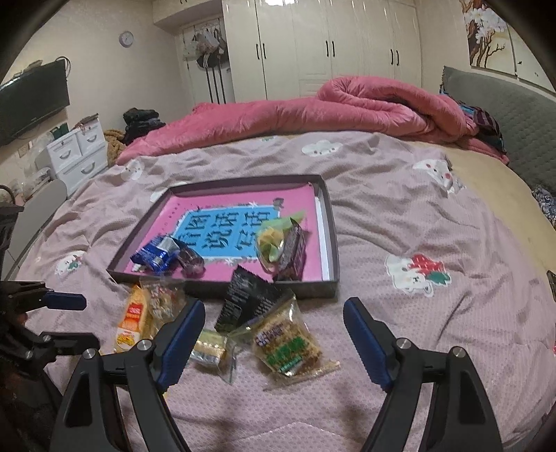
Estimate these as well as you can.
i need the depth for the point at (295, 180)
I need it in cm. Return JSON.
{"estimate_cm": 36.1}

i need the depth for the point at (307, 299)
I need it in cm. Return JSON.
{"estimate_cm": 20.9}

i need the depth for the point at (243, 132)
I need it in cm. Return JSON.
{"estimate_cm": 67.4}

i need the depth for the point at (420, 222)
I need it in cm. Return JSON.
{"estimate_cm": 26.2}

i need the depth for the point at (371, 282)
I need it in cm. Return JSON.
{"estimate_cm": 21.3}

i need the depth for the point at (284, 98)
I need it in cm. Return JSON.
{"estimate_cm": 213.8}

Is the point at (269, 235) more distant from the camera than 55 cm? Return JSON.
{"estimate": false}

